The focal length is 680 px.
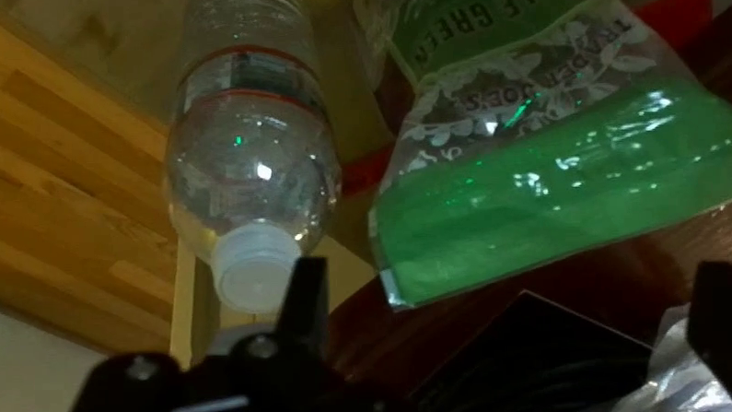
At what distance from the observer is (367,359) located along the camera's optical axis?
0.321m

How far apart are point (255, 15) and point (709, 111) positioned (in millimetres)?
184

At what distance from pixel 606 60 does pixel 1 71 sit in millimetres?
1320

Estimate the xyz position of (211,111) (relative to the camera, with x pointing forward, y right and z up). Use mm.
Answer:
(231, -52, 32)

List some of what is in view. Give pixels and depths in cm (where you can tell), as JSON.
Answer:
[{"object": "clear water bottle", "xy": [249, 178]}, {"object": "green-topped food bag", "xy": [521, 142], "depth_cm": 20.9}]

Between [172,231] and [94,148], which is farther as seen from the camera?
[172,231]

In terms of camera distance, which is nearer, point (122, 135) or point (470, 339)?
point (470, 339)

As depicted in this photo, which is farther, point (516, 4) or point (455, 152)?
point (516, 4)

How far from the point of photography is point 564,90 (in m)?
0.217

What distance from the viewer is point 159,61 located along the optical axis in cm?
36.5

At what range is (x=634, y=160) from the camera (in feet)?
0.654

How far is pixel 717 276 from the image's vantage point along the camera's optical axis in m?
0.146

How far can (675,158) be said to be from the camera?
199mm

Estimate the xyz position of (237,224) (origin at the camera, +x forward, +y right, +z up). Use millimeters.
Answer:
(216, -41, -6)

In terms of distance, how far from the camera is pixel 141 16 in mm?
348

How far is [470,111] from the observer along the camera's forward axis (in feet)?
0.730

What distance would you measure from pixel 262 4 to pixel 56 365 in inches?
63.13

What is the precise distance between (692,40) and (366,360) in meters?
0.200
